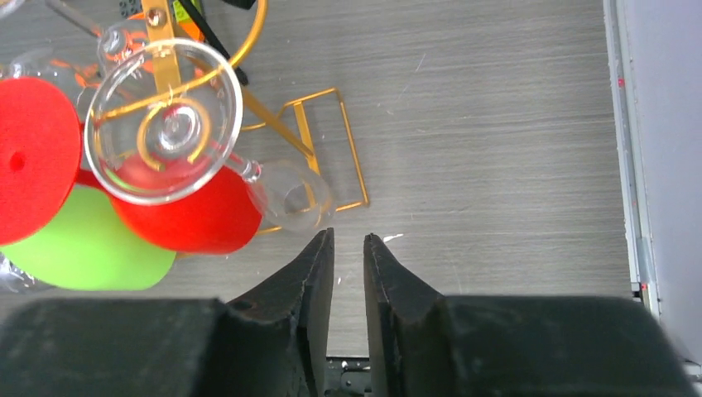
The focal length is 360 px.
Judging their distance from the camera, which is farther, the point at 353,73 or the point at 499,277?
the point at 353,73

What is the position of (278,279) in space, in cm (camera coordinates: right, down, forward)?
(-1.9, 2.1, 9.4)

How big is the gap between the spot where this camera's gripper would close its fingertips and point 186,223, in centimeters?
14.3

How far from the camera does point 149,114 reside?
14.7 cm

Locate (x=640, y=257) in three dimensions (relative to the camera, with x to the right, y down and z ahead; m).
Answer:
(0.348, 0.070, 0.429)

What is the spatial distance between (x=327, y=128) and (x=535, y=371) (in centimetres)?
47.8

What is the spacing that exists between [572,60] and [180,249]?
50.5 cm

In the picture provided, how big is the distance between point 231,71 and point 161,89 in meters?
0.03

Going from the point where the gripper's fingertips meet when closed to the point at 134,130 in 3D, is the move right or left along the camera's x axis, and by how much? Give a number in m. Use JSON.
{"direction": "left", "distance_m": 0.087}

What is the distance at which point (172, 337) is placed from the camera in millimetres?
32

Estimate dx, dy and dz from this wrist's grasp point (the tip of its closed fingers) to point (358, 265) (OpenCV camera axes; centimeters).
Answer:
(1.1, 7.0, 31.9)

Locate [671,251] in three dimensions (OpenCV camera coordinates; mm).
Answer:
(378, 62, 420)

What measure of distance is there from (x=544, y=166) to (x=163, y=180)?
44.6 centimetres

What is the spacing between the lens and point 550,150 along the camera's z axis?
452 mm

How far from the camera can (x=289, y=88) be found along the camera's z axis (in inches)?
19.92

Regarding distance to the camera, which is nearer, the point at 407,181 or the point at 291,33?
the point at 407,181

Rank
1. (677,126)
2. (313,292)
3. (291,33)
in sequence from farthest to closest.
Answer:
(291,33) > (677,126) > (313,292)

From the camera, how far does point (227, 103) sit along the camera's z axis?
141 millimetres

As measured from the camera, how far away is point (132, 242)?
24.7 centimetres

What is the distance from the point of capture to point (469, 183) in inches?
18.16

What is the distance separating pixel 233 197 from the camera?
26.2cm

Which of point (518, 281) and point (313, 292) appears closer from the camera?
point (313, 292)

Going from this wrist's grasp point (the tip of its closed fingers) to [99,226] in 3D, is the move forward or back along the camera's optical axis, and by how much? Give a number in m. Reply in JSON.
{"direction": "forward", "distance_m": 0.078}

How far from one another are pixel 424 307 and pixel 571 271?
44.4cm

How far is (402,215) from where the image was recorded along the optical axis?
0.47 metres

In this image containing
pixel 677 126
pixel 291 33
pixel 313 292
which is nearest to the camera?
pixel 313 292
